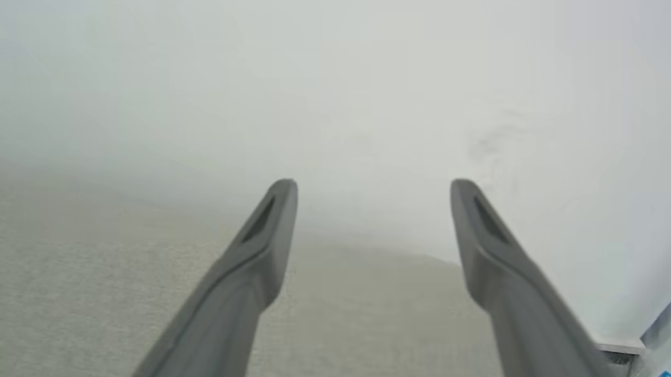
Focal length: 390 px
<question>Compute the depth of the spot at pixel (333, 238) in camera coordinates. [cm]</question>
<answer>68.2 cm.</answer>
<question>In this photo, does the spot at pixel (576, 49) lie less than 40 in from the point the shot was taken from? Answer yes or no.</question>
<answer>Yes.</answer>
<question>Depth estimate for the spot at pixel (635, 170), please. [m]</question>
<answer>0.589 m.</answer>
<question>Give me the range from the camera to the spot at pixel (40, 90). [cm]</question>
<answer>57.4 cm.</answer>
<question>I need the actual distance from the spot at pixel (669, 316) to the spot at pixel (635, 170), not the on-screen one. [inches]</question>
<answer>14.4 in.</answer>
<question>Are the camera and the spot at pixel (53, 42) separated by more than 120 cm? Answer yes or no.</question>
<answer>No.</answer>
